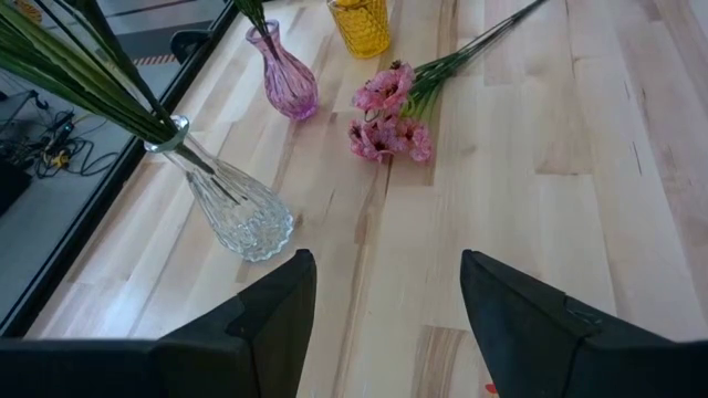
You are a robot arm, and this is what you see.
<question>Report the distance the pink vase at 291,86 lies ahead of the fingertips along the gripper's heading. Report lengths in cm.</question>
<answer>32.9 cm.</answer>
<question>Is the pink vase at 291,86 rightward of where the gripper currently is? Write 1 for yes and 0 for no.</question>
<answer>0</answer>
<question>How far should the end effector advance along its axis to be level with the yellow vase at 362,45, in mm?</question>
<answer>412 mm.</answer>
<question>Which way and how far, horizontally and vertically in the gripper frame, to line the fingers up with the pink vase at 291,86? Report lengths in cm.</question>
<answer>Left by 8.6 cm, up by 4.0 cm.</answer>
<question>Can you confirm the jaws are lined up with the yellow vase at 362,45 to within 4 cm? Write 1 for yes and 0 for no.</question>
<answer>0</answer>
